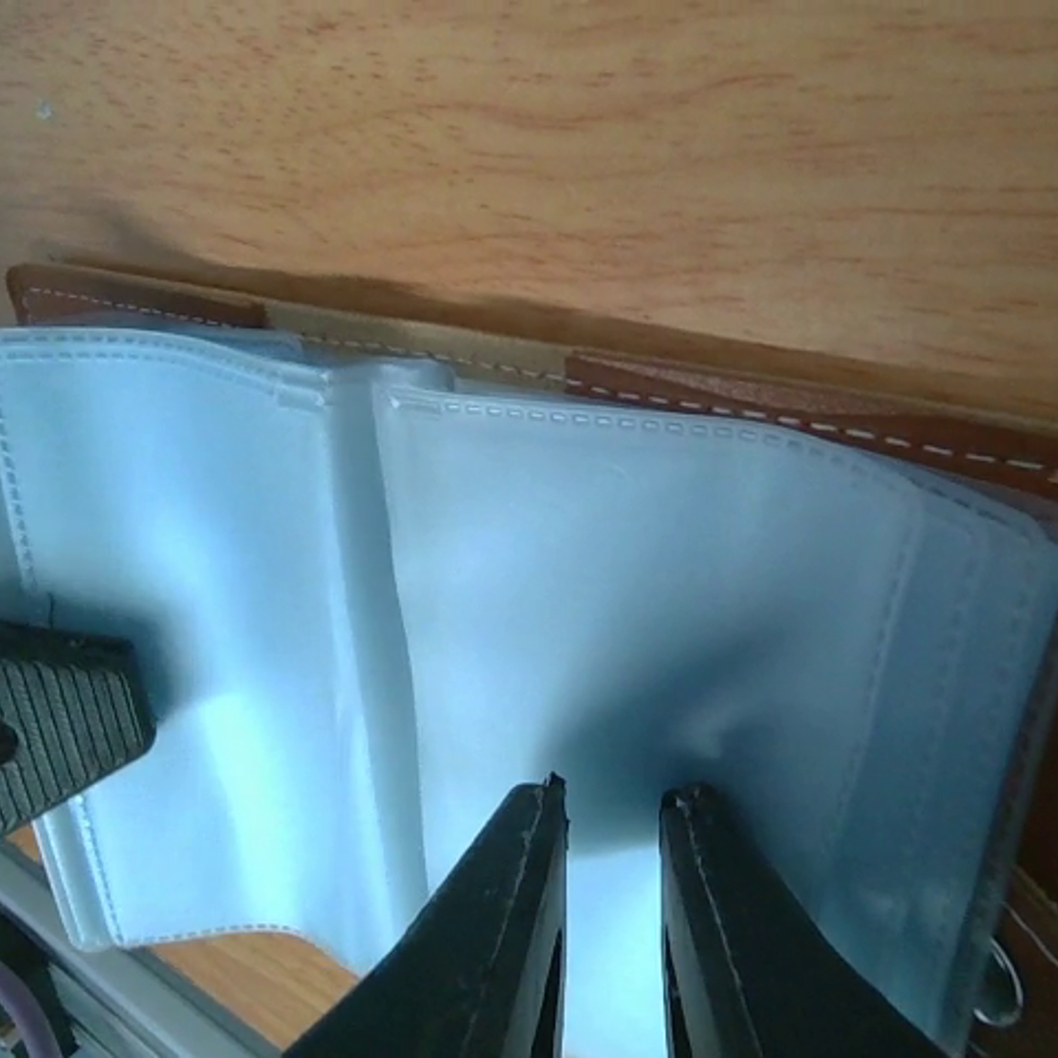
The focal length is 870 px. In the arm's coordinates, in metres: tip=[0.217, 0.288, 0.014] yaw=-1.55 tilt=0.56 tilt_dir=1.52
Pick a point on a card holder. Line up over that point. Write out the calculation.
Card holder: pixel (406, 596)
Going straight down, the gripper lands at: (614, 829)
Gap right in the image ≈ -0.027 m
Gap up in the image ≈ 0.023 m
Image right, in the arm's axes = (cos(yaw), sin(yaw)) = (cos(-1.55), sin(-1.55)) = (0.021, -1.000)
Image up, in the arm's axes = (-sin(yaw), cos(yaw)) = (1.000, 0.021)
Move = gap right × image right + gap up × image up = -0.027 × (0.021, -1.000) + 0.023 × (1.000, 0.021) = (0.022, 0.027) m
New position = tip + move = (0.217, 0.288) + (0.022, 0.027) = (0.239, 0.315) m
Length of the move = √(0.022² + 0.027²) = 0.035 m
Lined up before the move (within 0.02 m)? 0.035 ≥ 0.02, so no
